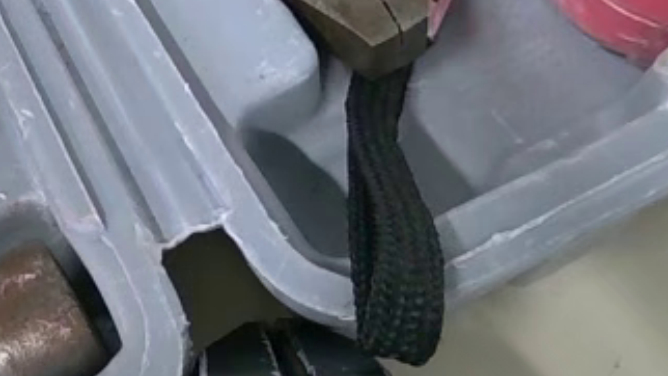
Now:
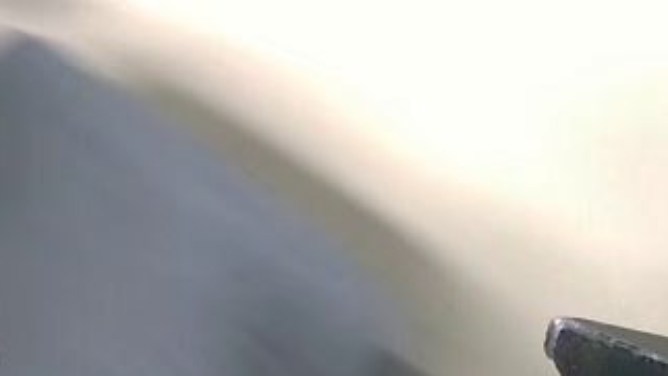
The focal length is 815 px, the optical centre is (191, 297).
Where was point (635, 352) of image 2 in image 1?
on the gripper
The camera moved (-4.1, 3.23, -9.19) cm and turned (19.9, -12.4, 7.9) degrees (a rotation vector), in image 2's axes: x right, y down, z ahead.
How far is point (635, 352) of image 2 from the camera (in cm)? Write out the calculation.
Match in image 1: it moves with the camera, so can't triangulate
Estimated depth ≈ 8.2 cm
